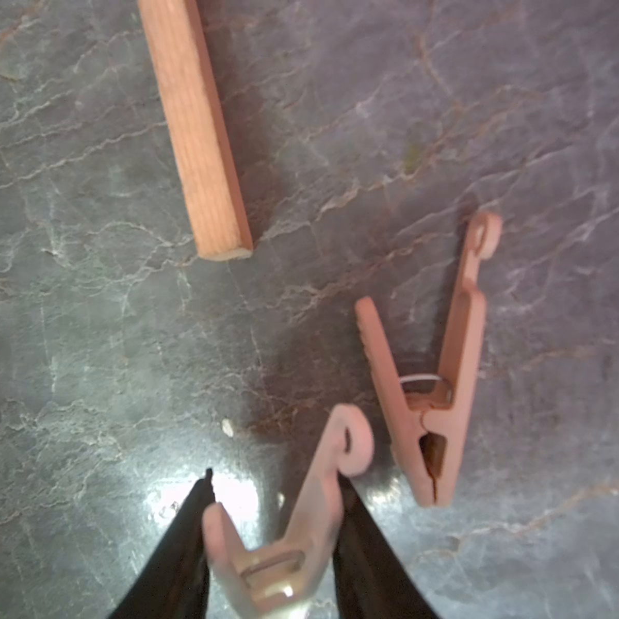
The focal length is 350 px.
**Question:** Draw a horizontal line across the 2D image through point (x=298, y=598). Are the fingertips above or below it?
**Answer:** above

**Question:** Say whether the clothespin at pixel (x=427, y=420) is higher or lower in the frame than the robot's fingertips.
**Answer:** higher

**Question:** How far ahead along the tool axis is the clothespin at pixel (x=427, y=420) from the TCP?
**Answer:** about 0.010 meters

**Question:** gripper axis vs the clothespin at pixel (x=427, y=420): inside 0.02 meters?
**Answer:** nope

